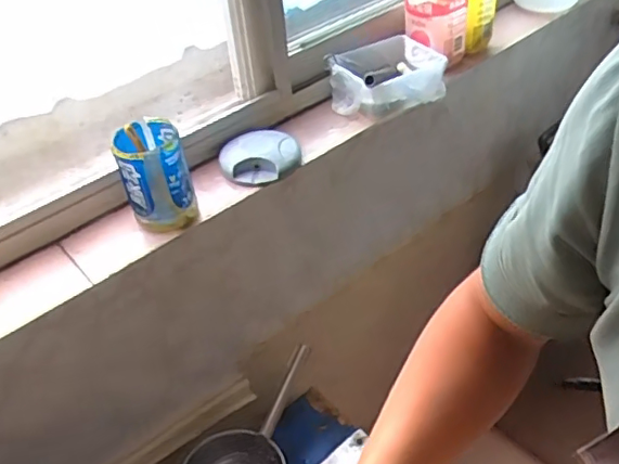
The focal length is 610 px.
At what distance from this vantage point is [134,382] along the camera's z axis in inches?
33.92

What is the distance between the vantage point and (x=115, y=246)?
81.4cm

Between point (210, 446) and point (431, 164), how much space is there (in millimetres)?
633

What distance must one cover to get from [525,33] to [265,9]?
0.582 metres

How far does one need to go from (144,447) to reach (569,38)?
114.0 centimetres

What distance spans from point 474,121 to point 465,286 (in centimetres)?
73.7

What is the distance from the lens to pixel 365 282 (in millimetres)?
1174

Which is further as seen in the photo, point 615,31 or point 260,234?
point 615,31

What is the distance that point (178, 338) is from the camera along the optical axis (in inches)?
34.66

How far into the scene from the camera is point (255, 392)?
1040mm

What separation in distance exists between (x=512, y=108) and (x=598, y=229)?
101.4cm

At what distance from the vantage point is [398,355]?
1.342 metres

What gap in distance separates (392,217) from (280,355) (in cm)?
32.9

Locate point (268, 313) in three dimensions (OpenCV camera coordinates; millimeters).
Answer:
(-69, 137, 1016)

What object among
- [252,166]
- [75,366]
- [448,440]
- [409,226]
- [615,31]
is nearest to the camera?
[448,440]

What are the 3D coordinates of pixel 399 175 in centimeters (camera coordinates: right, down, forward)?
(16.2, -10.2, 109.3)

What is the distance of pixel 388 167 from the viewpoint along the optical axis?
41.78 inches

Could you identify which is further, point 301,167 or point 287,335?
point 287,335

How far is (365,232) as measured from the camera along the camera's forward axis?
3.626ft

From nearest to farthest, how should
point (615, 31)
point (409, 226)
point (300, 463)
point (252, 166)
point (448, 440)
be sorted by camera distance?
point (448, 440) < point (252, 166) < point (300, 463) < point (409, 226) < point (615, 31)

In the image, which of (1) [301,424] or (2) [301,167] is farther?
(1) [301,424]

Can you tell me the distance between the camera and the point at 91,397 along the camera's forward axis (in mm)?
830

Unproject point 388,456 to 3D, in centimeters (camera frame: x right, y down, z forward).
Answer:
(5.9, 16.8, 45.4)
